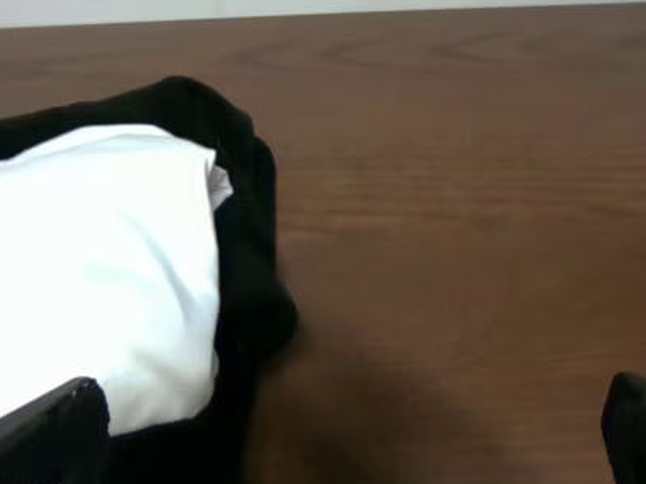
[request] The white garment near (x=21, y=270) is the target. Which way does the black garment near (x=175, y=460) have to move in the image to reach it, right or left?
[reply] Left
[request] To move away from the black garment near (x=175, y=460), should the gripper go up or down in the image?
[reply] Up
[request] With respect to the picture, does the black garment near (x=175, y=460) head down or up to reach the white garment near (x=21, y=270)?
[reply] Up
